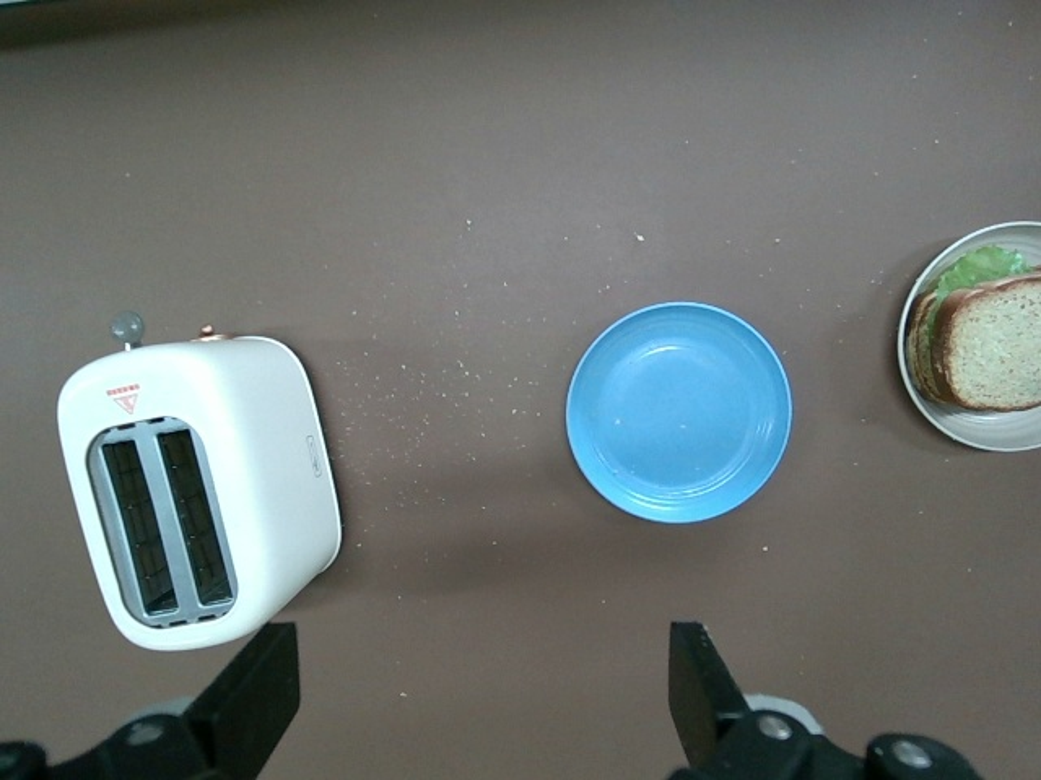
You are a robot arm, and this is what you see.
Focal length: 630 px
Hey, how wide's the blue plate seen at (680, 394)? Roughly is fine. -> Approximately 20 cm.
